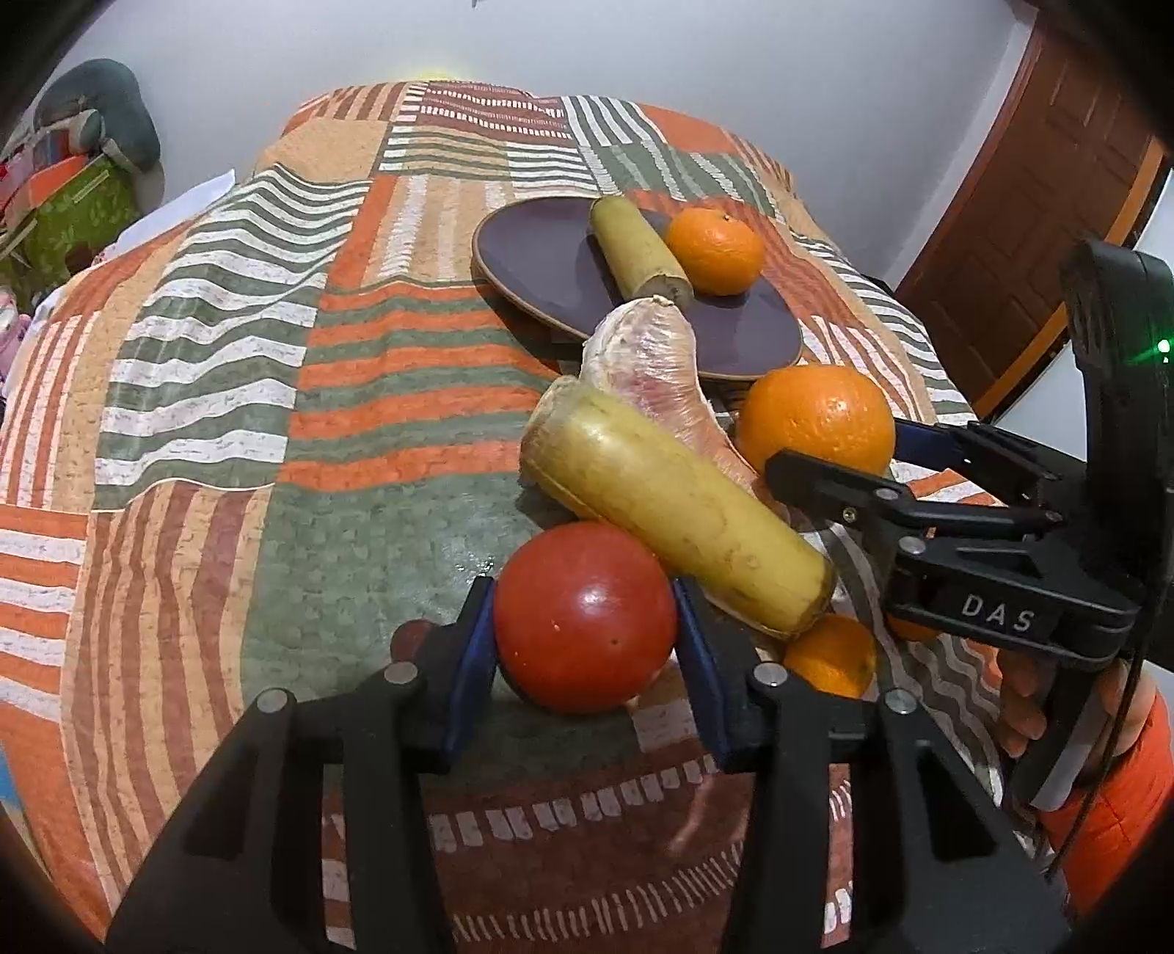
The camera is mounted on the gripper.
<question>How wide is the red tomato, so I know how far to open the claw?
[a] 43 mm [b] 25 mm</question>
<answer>[a]</answer>
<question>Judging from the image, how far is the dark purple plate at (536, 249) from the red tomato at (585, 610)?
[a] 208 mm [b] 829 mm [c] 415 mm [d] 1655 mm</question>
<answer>[a]</answer>
